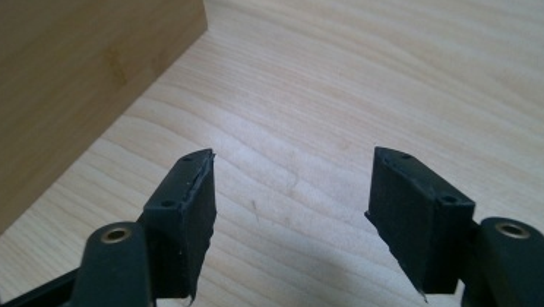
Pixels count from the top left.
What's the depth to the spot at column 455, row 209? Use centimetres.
I'd estimate 6.7 cm.
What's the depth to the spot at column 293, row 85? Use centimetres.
I'd estimate 17.5 cm.
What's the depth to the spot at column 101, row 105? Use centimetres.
I'd estimate 15.1 cm.
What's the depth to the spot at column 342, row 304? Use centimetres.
I'd estimate 11.8 cm.
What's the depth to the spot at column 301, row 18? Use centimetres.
I'd estimate 20.7 cm.
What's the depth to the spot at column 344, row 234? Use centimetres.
I'd estimate 13.2 cm.
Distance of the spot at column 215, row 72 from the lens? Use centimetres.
It's roughly 18.1 cm from the lens.
